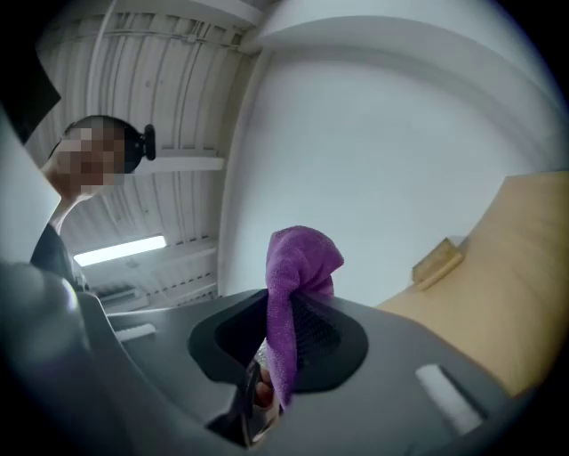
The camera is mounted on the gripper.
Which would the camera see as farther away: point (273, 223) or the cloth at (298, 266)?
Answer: Point (273, 223)
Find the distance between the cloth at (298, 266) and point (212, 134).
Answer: 1.68 metres
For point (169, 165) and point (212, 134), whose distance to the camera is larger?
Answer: Point (212, 134)
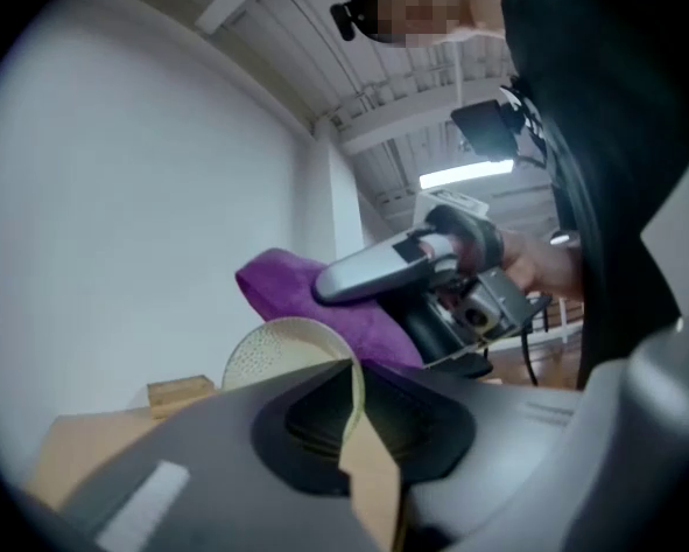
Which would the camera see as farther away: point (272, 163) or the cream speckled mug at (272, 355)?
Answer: Point (272, 163)
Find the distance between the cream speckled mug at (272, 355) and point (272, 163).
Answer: 1.21 metres
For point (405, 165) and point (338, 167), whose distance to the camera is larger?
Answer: Point (405, 165)
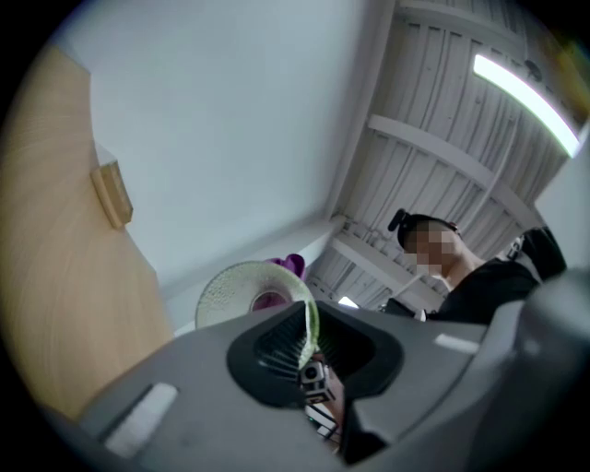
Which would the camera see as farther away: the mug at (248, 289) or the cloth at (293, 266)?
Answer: The cloth
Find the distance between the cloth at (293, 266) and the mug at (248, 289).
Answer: 0.06 metres
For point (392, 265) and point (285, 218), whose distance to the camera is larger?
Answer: Point (392, 265)
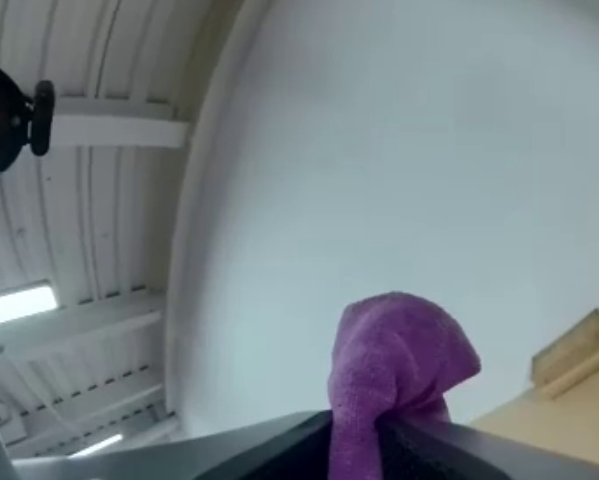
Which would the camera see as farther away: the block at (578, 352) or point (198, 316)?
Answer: Point (198, 316)
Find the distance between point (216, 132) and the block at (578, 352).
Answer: 1.63 metres
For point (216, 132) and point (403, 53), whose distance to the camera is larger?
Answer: Point (216, 132)
